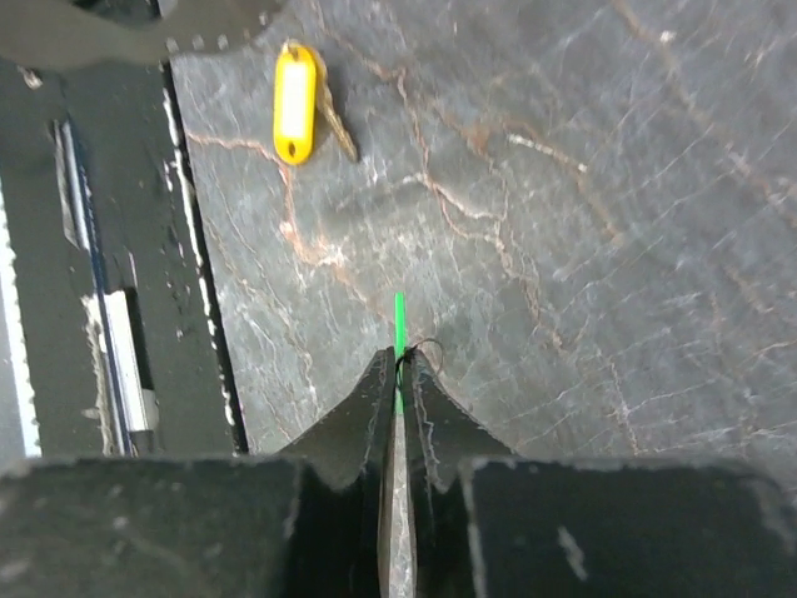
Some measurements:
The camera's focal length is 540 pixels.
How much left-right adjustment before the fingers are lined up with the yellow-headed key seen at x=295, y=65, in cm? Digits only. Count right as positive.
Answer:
-4.4
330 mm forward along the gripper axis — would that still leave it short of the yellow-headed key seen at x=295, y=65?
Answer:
no
